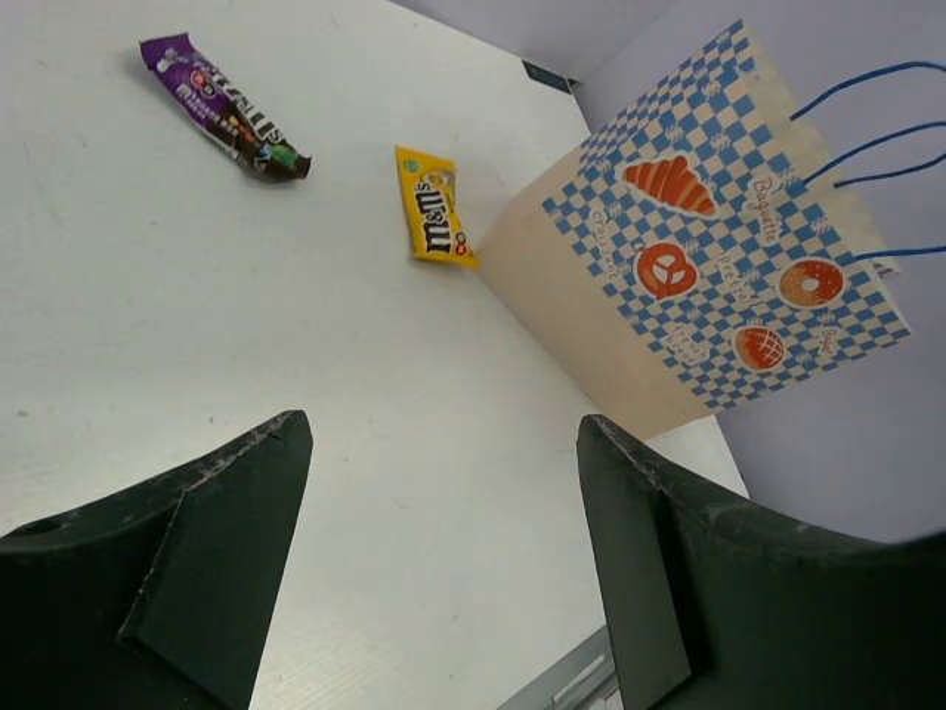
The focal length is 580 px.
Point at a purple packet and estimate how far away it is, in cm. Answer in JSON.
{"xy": [218, 107], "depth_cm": 42.8}
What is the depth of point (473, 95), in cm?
71.0
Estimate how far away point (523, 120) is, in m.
0.77
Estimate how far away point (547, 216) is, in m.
0.51
